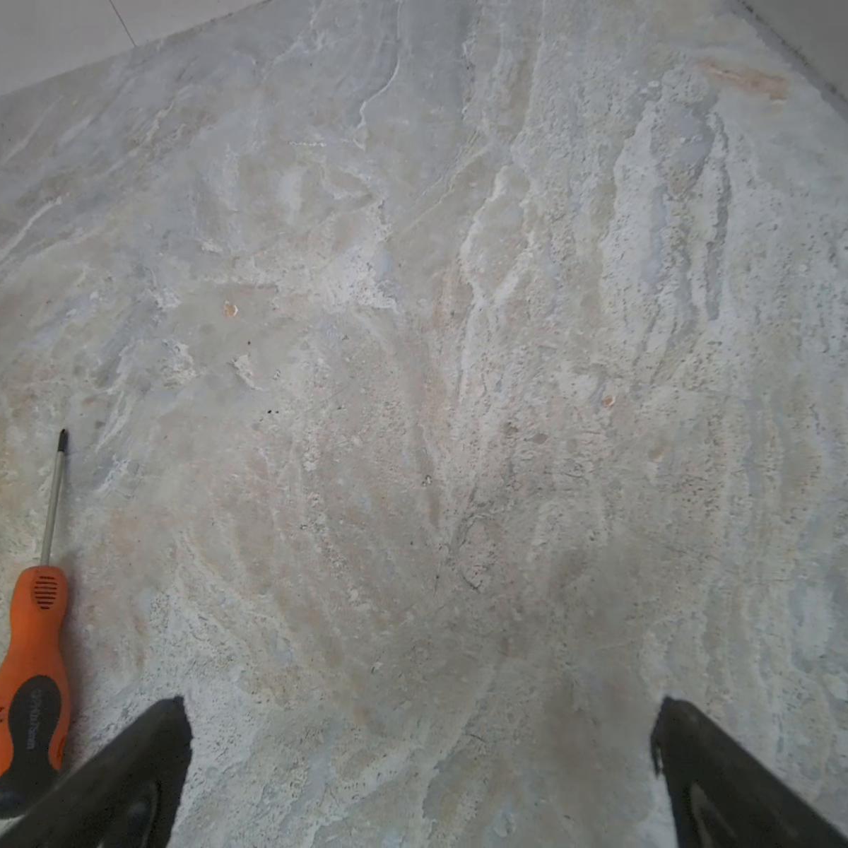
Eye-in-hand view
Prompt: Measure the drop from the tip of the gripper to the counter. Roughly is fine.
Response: The fingertips are 3in off the counter.

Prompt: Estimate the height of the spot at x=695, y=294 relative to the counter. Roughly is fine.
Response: Measured up from the counter, the spot at x=695, y=294 is at 0in.

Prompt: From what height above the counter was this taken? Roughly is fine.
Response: The lens's height over the counter is 7in.

